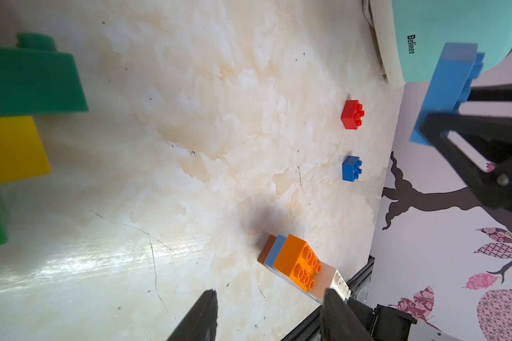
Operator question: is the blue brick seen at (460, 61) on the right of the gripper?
Yes
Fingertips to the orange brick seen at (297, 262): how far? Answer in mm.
Roughly 88 millimetres
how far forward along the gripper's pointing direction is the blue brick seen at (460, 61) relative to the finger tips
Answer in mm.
Roughly 94 millimetres
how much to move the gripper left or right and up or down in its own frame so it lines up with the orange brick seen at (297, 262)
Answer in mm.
Right: 26 millimetres, down: 48 millimetres
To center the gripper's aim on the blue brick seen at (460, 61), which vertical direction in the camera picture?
Up
